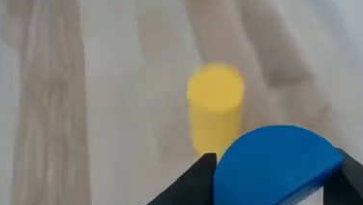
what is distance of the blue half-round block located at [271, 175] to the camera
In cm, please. 8.1 cm
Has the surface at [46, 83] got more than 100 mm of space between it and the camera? yes
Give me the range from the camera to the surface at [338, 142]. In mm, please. 200 mm
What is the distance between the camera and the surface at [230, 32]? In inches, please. 10.4 in
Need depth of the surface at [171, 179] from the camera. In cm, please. 19.9 cm
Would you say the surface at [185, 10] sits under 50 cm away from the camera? yes
